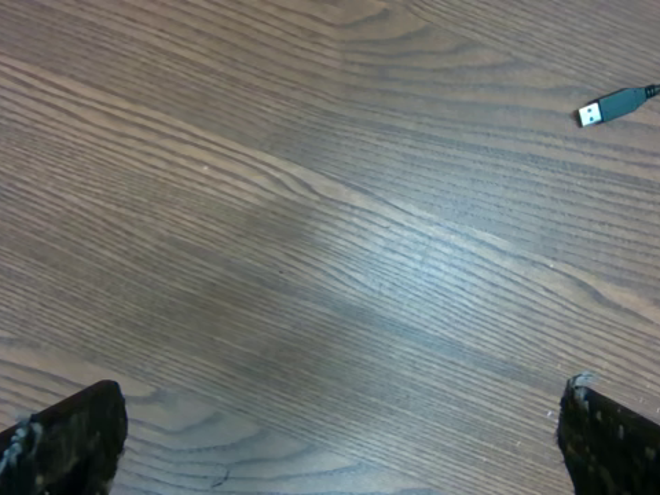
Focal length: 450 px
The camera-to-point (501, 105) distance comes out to 29.2 cm.
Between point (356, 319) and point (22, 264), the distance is 21.0 cm.
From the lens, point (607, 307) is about 28.4 cm away.
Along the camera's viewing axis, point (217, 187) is 28.6 cm out.
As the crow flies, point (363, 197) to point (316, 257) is 4.9 cm.
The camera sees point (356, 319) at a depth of 28.2 cm.
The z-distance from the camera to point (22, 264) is 28.1 cm.
